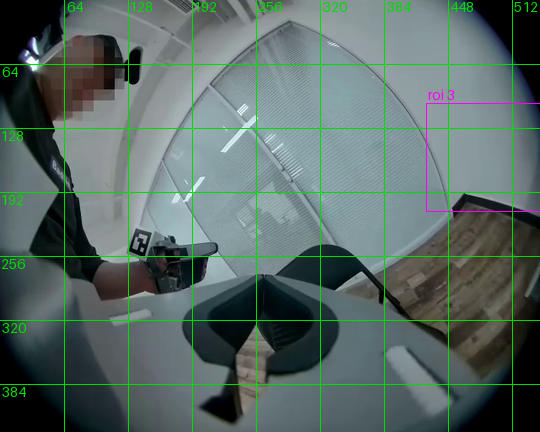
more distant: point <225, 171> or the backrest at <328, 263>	Point <225, 171>.
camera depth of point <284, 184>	98cm.
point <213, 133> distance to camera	107cm.
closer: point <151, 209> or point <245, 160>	Point <245, 160>.
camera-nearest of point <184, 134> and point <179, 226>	Point <184, 134>.
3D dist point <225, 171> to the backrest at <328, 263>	110cm.
